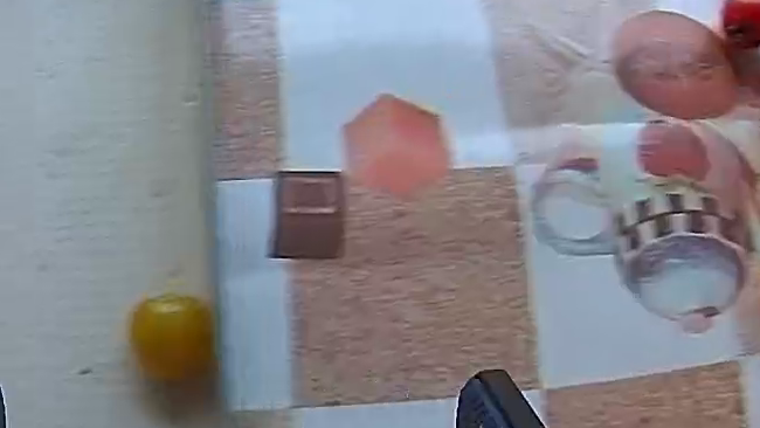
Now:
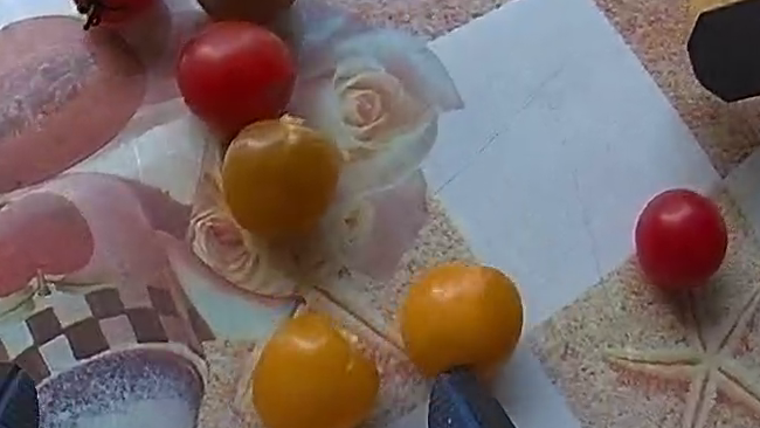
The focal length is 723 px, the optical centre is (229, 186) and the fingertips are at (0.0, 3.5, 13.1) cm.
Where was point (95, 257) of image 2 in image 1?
[709, 177]
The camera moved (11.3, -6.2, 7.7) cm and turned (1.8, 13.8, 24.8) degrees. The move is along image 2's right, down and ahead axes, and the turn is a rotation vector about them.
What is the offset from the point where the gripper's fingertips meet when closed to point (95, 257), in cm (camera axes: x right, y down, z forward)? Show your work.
Same point in image 1: (709, 177)
Lens distortion: too large to triangulate
Depth by eye: about 14.0 cm
Right of the camera = (x - centre x) * depth / focal length = (95 - 229) * 14.0 / 723 = -2.6 cm
Down from the camera = (y - centre y) * depth / focal length = (257 - 186) * 14.0 / 723 = 1.4 cm
From the fingertips = (right, down, depth) - fingertips = (-2.6, 1.4, 14.0) - (0.0, 3.5, 13.1) = (-2.6, -2.1, 0.9) cm
Between the fingers? maybe
